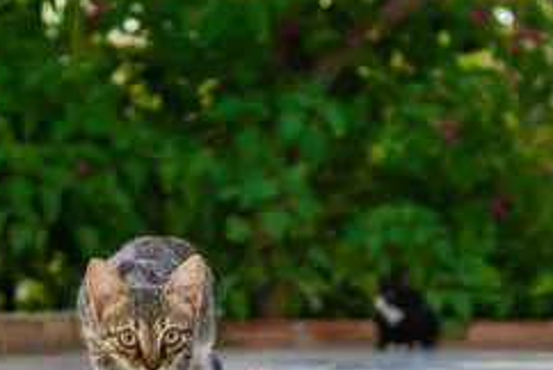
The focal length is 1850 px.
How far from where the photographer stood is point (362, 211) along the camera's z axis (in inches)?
327

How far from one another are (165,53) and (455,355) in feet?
6.24

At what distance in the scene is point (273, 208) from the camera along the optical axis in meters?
7.64

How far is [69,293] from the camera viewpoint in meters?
7.87

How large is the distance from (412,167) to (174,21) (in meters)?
1.22

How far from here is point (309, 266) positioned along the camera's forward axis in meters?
8.20

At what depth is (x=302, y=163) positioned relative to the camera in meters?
7.83

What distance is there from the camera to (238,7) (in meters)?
7.68

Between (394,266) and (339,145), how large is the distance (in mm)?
607

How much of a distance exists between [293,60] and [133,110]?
80cm

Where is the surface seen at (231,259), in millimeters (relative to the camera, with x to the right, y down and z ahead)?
(-193, 322, 8026)

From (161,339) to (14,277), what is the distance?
4326 millimetres

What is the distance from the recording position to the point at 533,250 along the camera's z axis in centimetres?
863

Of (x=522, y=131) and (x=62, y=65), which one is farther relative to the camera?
(x=522, y=131)

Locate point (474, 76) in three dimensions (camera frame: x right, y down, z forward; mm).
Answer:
(880, -484, 8358)

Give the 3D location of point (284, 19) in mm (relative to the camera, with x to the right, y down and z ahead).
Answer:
(34, -728, 8176)

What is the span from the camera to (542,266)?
8.62 m

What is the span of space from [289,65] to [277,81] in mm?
195

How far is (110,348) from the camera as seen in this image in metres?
3.61
